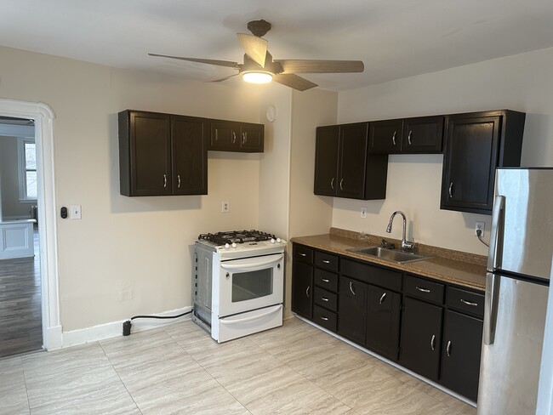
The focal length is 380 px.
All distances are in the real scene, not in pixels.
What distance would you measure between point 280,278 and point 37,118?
2.64 m

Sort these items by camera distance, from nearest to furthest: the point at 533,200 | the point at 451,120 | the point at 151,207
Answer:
the point at 533,200 < the point at 451,120 < the point at 151,207

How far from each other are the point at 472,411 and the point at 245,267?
6.94 feet

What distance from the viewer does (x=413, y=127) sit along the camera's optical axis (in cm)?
330

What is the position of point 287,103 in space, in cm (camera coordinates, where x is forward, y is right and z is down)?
(402, 12, -110)

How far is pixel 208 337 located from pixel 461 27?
331 cm

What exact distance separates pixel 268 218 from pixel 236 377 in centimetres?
185

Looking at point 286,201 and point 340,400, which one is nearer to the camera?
point 340,400

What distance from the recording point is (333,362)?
10.9 feet

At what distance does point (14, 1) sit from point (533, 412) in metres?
3.69

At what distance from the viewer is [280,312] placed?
13.2 ft

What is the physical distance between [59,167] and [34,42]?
100cm

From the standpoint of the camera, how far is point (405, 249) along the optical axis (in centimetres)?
362

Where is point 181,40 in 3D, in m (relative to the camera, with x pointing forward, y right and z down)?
(2.76, -0.69, -1.21)

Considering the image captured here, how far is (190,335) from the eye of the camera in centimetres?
378

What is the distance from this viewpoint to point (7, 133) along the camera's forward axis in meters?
7.46

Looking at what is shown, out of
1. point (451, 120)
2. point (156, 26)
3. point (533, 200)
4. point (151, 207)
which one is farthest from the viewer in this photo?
point (151, 207)

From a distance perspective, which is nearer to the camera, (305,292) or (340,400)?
(340,400)

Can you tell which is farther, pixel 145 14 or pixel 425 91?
pixel 425 91

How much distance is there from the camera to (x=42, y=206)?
325 centimetres

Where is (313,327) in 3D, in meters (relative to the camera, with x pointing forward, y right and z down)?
(4.04, 0.39, 1.28)

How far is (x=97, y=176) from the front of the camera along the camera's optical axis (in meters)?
3.49

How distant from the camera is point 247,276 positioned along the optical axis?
12.4 feet
